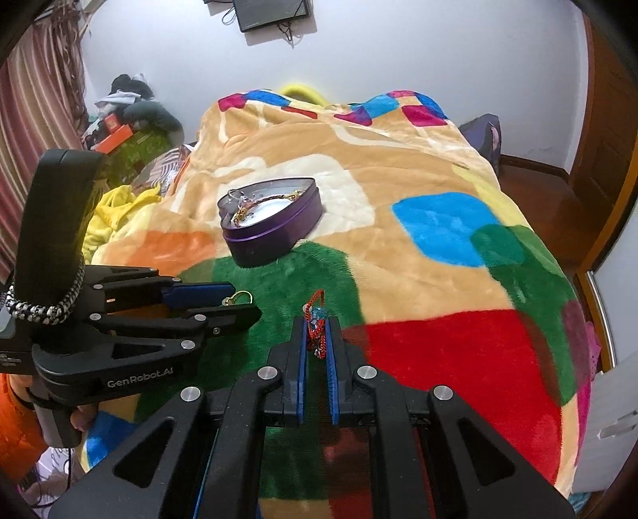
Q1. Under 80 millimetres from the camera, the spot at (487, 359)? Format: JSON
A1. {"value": false}

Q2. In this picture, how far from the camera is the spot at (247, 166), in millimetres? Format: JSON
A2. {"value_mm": 337}

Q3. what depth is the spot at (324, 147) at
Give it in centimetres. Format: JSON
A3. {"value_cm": 31.8}

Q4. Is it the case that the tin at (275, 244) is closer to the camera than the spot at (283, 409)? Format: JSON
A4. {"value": false}

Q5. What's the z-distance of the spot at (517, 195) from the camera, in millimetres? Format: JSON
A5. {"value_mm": 1036}

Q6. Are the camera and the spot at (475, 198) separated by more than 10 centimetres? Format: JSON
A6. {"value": true}

